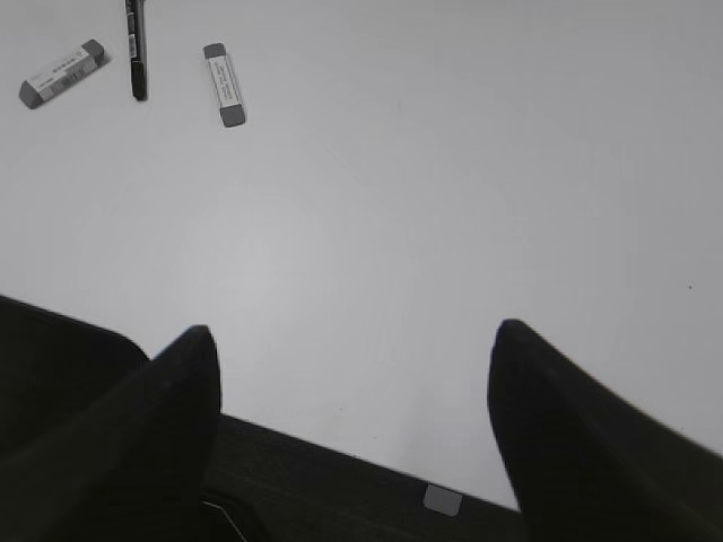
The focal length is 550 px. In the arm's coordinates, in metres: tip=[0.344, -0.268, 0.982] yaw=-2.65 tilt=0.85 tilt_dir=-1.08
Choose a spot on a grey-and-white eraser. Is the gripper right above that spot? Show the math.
Grey-and-white eraser: pixel (71, 68)
Going straight down, the gripper lands at: (353, 445)
Error right in the image ≈ -0.190 m
Error up in the image ≈ 0.247 m
Image right, in the arm's axes = (cos(yaw), sin(yaw)) = (cos(-2.65), sin(-2.65)) = (-0.882, -0.472)
Image up, in the arm's axes = (-sin(yaw), cos(yaw)) = (0.472, -0.882)
Move = error right · image right + error up · image up = -0.190 · (-0.882, -0.472) + 0.247 · (0.472, -0.882) = (0.284, -0.128) m
Goal = tip + move = (0.344, -0.268) + (0.284, -0.128) = (0.628, -0.396) m
Distance to move = √(0.284² + (-0.128)²) = 0.312 m
Lined up (within 0.02 m)? 0.312 ≥ 0.02, so no
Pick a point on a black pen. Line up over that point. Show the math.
Black pen: pixel (137, 51)
Going straight down, the gripper lands at: (353, 445)
Error right in the image ≈ -0.150 m
Error up in the image ≈ 0.265 m
Image right, in the arm's axes = (cos(yaw), sin(yaw)) = (cos(-2.65), sin(-2.65)) = (-0.882, -0.472)
Image up, in the arm's axes = (-sin(yaw), cos(yaw)) = (0.472, -0.882)
Move = error right · image right + error up · image up = -0.150 · (-0.882, -0.472) + 0.265 · (0.472, -0.882) = (0.257, -0.163) m
Goal = tip + move = (0.344, -0.268) + (0.257, -0.163) = (0.601, -0.431) m
Distance to move = √(0.257² + (-0.163)²) = 0.304 m
Lined up before moving (within 0.02 m)? 0.304 ≥ 0.02, so no
